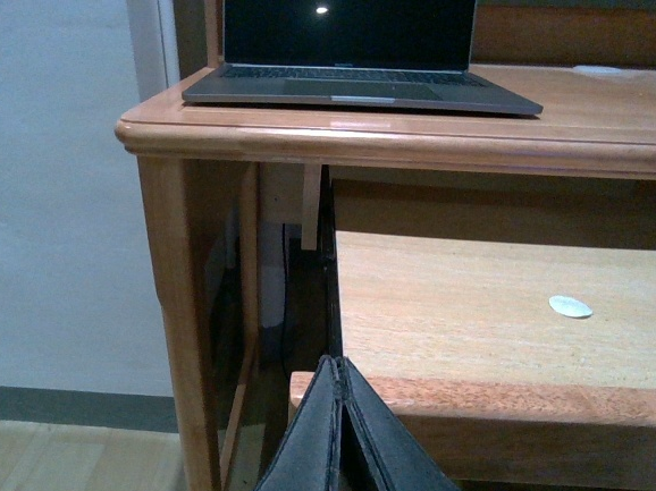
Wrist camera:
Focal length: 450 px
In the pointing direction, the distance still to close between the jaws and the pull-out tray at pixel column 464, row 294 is 6.8 inches.
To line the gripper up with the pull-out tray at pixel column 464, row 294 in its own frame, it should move 4.1 inches right and 3.4 inches down.
